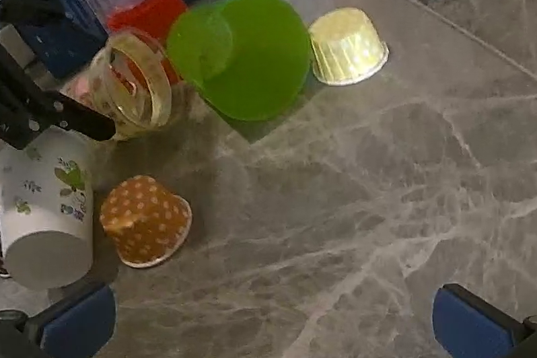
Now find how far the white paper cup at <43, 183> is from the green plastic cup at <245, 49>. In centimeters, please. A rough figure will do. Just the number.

14

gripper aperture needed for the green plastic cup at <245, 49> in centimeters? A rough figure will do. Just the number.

8

